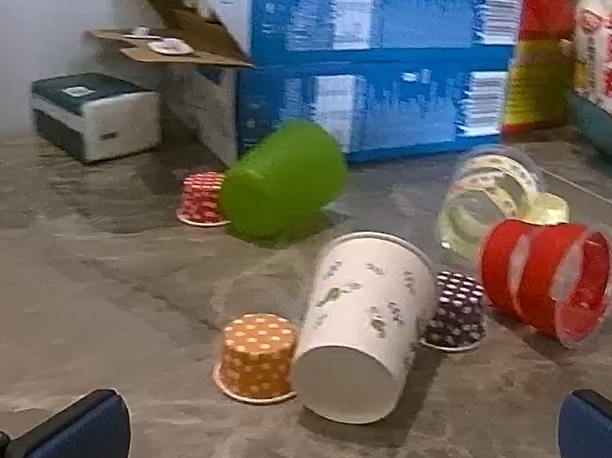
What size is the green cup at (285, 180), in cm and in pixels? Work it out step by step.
Real size ≈ 10.2 cm
Endpoints: (233, 224), (334, 140)
Size in pixels = √((334 − 233)² + (224 − 140)²) = 131 px
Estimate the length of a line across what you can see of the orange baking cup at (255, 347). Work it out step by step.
Real size ≈ 4.8 cm
Endpoints: (252, 403), (257, 313)
Size in pixels = √((257 − 252)² + (403 − 313)²) = 90 px
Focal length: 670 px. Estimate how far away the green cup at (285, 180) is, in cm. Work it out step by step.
Distance from the camera = focal length × real size / size in pixels = 670 × 10.2 / 131 = 52.2 cm
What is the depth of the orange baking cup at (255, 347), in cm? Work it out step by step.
Distance from the camera = focal length × real size / size in pixels = 670 × 4.8 / 90 = 35.7 cm
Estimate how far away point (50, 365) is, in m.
0.346
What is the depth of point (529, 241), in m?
0.387
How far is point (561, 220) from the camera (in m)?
0.522
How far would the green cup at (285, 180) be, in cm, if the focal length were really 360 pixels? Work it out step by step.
Distance from the camera = focal length × real size / size in pixels = 360 × 10.2 / 131 = 28.0 cm
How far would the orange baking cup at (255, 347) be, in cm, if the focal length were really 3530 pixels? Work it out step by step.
Distance from the camera = focal length × real size / size in pixels = 3530 × 4.8 / 90 = 188.3 cm
